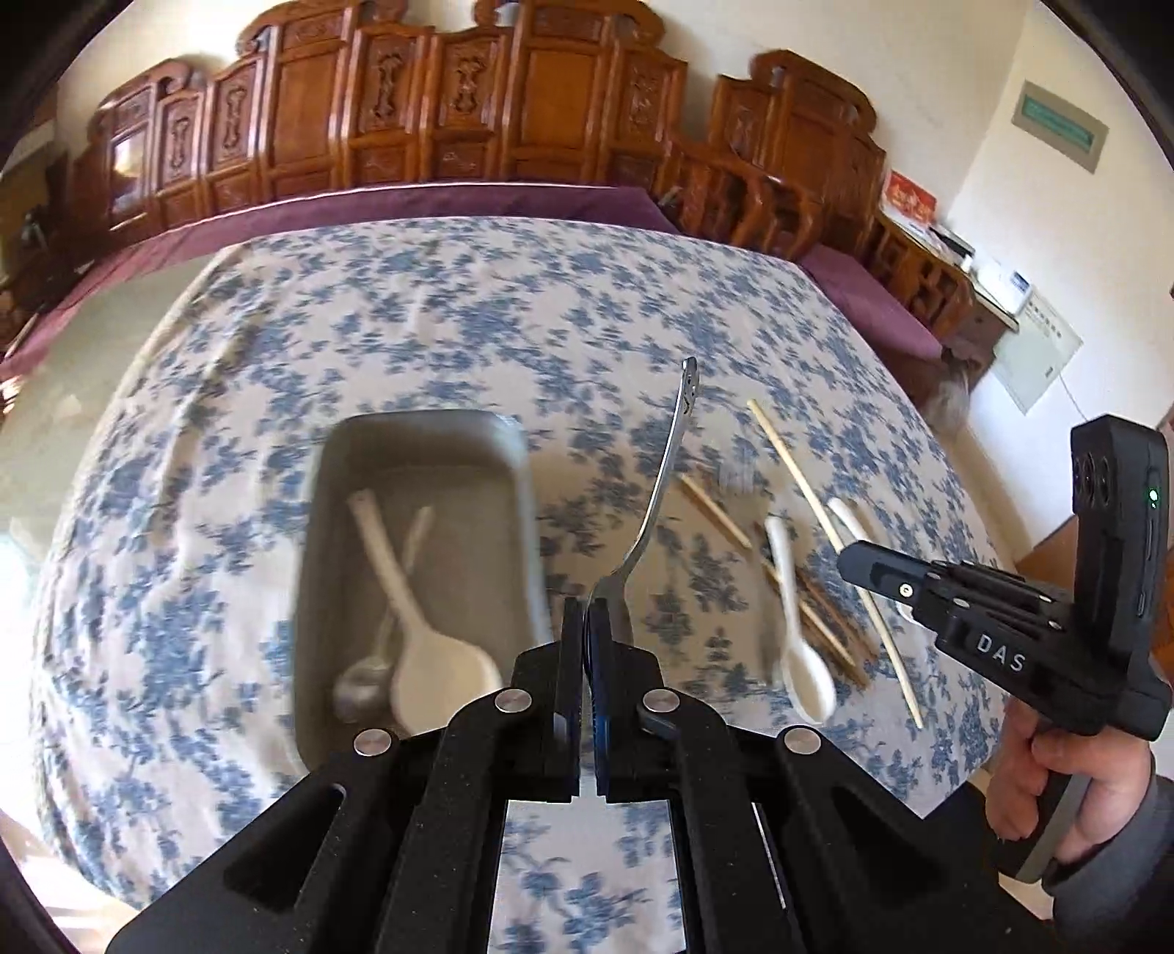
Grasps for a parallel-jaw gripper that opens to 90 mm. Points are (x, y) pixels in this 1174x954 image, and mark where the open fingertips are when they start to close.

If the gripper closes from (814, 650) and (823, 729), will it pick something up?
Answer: No

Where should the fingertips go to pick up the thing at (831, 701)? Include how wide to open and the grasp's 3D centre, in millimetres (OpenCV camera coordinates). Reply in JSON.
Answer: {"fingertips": [[790, 685], [839, 668]], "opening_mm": 47, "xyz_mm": [154, 119, 258]}

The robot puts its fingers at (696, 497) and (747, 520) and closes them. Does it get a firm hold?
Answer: No

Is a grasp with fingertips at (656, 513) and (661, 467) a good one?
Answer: No

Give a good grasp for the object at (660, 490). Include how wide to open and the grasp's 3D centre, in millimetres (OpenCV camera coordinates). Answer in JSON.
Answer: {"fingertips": [[653, 437], [690, 452]], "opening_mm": 32, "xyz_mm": [68, -43, 350]}

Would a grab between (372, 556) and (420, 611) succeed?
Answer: No

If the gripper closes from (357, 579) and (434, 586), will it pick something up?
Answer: Yes

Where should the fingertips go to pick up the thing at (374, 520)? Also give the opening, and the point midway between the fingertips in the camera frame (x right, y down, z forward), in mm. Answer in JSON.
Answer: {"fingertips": [[367, 595], [435, 593]], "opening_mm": 41, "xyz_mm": [-107, 54, 240]}

